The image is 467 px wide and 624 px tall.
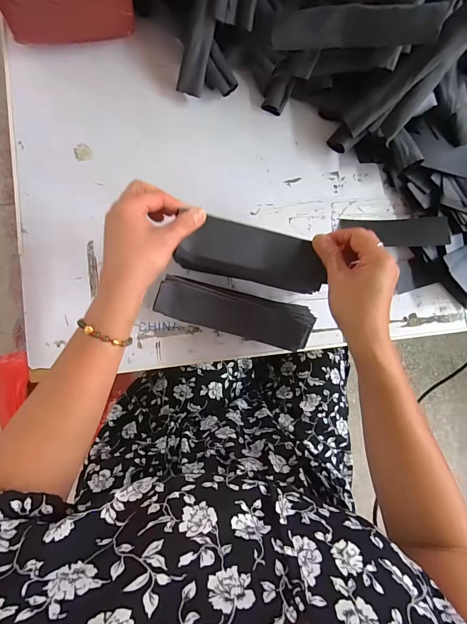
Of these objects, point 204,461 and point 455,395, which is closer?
point 204,461

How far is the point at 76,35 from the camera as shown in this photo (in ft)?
1.435

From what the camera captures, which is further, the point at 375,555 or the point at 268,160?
the point at 268,160

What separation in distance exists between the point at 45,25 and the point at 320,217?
426mm

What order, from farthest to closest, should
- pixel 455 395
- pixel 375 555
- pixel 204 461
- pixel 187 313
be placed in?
pixel 455 395, pixel 187 313, pixel 204 461, pixel 375 555

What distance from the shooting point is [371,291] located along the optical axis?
0.324 metres

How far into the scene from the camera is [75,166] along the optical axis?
0.461 meters

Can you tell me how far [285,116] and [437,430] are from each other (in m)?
1.304

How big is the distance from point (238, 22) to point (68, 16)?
20.4cm

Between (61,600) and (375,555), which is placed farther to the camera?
(375,555)

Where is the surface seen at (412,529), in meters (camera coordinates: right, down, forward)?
(0.176, 0.213, 0.334)

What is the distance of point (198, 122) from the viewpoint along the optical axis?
489 mm

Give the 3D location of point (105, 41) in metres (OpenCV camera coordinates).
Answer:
(-0.175, -0.370, 0.465)

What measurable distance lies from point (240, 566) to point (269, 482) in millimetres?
79

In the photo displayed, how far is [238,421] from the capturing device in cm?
47.5

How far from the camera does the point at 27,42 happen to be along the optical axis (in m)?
0.438

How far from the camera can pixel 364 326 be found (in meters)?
0.329

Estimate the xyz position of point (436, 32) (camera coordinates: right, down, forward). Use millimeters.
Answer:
(220, -302, 368)

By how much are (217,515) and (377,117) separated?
490 mm

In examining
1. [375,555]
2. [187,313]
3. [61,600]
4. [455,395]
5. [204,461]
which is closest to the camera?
[61,600]

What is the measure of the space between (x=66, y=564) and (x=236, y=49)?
1.908 ft

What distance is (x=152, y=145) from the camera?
48.1 cm

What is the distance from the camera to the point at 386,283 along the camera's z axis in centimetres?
33.3
